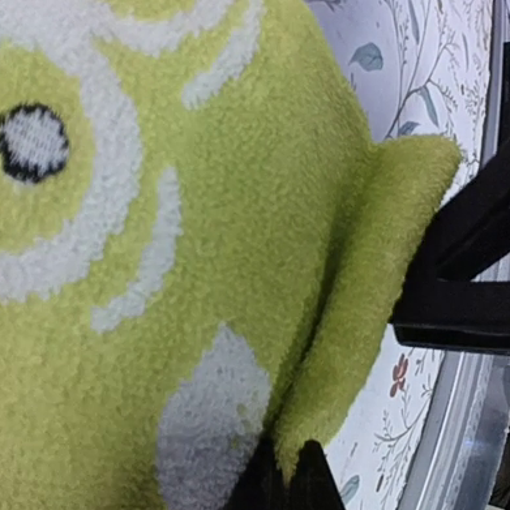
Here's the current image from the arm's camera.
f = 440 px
In the plane perpendicular to the gripper's axis, the tool must move to align with the towel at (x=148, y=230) by 2 cm left and 6 cm up.
The towel has a depth from the camera of 6 cm.
